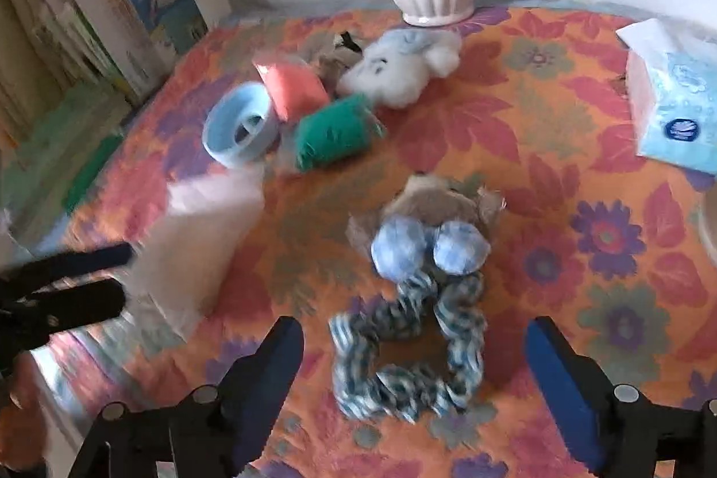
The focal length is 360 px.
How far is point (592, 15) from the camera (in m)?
0.276
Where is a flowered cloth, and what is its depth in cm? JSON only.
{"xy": [609, 143], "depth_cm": 18.8}
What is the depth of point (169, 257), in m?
0.155
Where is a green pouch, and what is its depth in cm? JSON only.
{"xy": [334, 134], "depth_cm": 19.8}
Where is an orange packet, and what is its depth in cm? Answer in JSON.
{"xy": [290, 88], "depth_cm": 21.6}
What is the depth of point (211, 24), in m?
0.427
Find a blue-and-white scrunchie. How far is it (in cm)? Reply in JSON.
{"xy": [408, 355], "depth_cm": 14.5}
